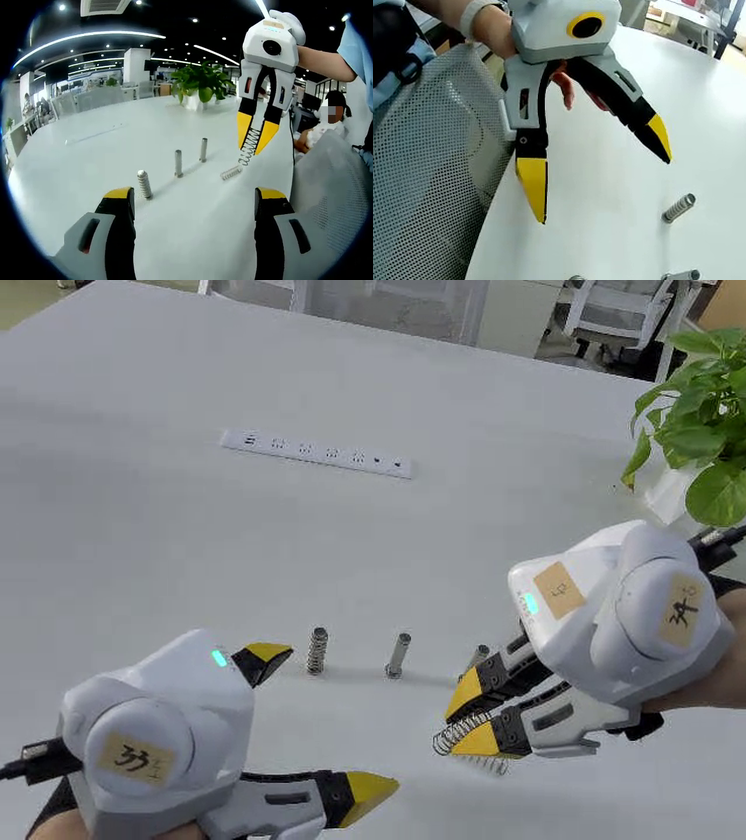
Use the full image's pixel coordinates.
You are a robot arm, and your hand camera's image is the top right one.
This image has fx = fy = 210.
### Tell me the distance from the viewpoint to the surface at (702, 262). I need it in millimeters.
189 mm

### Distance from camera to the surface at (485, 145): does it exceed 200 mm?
Yes

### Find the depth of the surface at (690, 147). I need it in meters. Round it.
0.31 m

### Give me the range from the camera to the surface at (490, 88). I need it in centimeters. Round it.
28 cm

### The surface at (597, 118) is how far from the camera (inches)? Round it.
13 in

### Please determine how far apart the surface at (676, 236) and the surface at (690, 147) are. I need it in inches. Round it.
6 in

